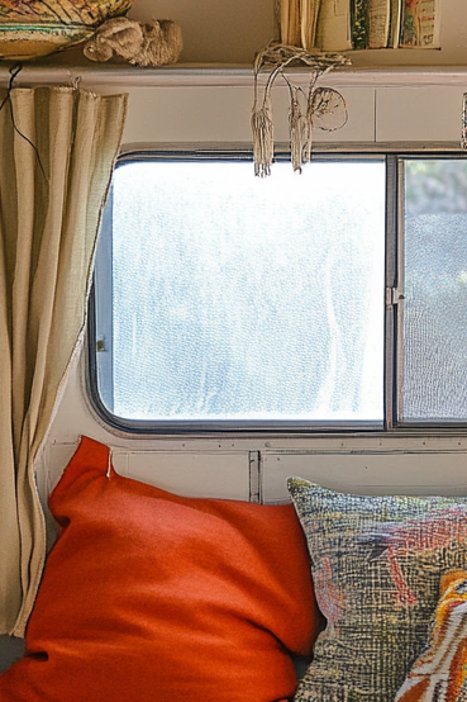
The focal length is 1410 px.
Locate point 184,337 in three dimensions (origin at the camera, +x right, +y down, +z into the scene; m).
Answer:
(-0.13, -0.03, 3.81)

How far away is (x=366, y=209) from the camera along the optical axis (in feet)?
12.3

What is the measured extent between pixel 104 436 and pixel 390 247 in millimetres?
918

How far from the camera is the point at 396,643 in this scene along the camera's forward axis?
3430 mm

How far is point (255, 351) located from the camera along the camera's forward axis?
380cm

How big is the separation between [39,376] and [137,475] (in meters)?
0.38

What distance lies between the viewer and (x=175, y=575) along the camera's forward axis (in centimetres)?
355

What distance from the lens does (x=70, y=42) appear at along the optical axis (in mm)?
3494

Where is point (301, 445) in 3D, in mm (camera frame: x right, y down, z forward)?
(184, 254, 3785)

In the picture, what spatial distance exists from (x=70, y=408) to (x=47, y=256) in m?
0.43

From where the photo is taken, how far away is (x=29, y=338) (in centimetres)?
373

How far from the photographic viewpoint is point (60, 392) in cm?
372

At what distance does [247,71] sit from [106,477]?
1.12m

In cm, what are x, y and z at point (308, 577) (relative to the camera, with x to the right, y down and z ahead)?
(19, 59, 364)

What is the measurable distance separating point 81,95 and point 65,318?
0.57 metres

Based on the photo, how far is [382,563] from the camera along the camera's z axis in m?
3.50

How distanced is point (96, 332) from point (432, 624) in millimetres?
1187

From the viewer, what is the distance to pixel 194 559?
11.8 ft
